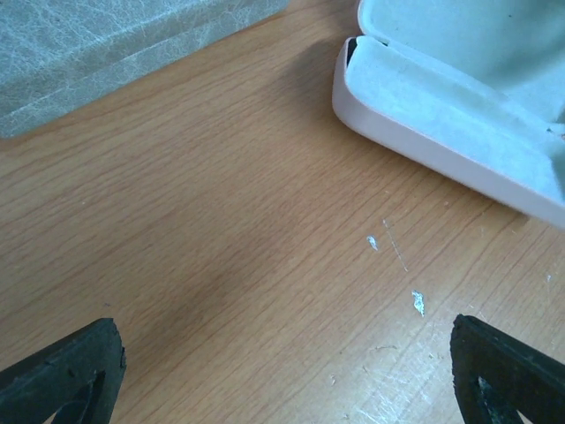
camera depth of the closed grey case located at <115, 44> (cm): 12.9
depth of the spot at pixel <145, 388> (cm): 13.2
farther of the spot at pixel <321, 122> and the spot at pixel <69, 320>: spot at pixel <321, 122>
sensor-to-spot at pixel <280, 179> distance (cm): 16.8
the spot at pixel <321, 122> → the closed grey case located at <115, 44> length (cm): 10.1
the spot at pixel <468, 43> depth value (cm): 21.2
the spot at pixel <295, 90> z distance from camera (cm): 18.3
